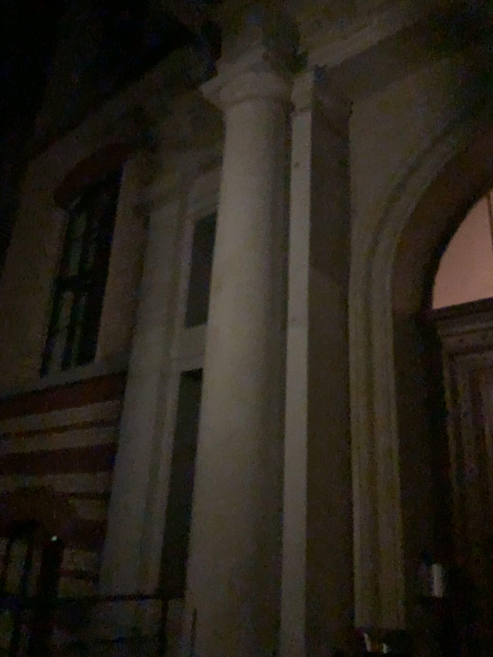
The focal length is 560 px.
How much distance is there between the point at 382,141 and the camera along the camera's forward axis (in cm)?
485

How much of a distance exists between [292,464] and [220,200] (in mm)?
2174

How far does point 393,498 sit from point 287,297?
5.29 feet

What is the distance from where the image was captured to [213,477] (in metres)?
3.62

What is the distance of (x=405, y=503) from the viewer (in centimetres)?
397

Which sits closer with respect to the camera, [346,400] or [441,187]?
[346,400]

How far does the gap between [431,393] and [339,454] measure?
92cm

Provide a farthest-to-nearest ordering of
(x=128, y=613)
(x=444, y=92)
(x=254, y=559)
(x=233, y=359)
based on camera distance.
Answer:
(x=444, y=92)
(x=233, y=359)
(x=254, y=559)
(x=128, y=613)

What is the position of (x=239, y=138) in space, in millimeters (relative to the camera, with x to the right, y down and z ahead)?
(-56, -1536, 4656)

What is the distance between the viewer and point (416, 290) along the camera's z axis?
4.62m

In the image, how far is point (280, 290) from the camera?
13.7 ft

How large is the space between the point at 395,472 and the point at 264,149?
270 cm

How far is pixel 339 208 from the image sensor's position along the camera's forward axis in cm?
480

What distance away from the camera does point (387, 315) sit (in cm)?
437

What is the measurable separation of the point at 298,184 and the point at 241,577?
298 cm

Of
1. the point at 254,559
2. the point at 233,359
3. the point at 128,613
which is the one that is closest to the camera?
the point at 128,613

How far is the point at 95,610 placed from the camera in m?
2.95

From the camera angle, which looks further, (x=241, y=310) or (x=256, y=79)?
(x=256, y=79)

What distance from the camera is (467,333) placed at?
4438 millimetres

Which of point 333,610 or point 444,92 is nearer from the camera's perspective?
point 333,610

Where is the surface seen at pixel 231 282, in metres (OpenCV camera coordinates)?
(-0.11, -0.29, 4.14)

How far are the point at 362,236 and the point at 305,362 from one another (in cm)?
122

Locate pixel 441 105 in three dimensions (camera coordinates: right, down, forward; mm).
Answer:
(1585, -1749, 4484)
